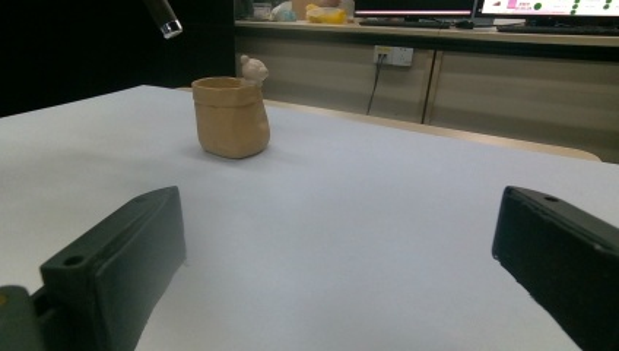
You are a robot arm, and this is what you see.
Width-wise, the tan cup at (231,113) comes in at 7.4 cm.
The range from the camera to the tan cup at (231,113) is 33.4 cm.
